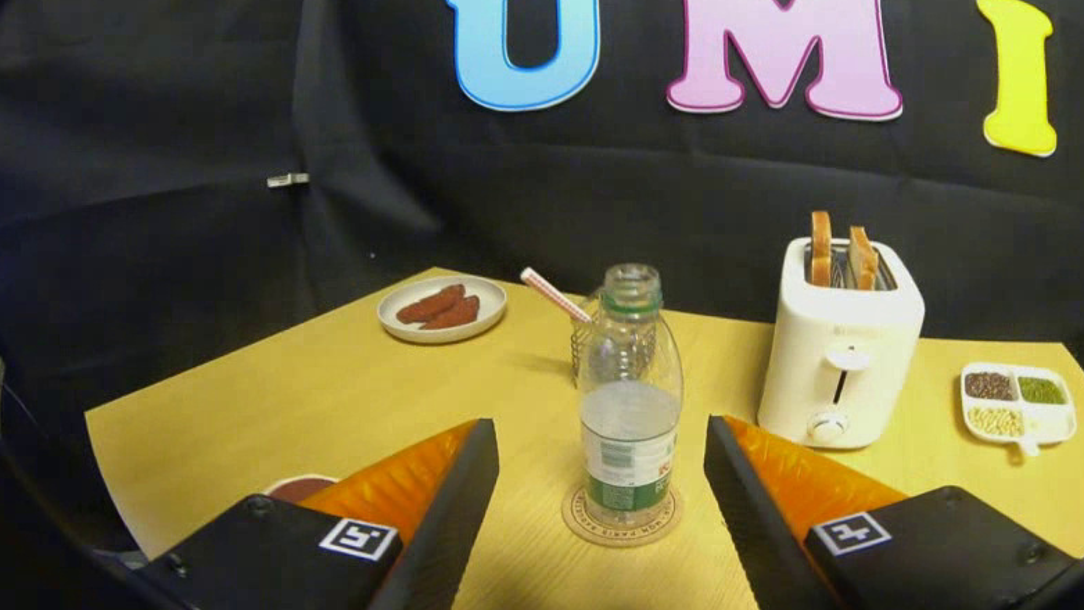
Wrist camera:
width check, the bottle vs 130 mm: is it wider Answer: no
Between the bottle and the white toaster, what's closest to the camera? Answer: bottle
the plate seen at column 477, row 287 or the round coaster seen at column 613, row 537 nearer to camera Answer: round coaster
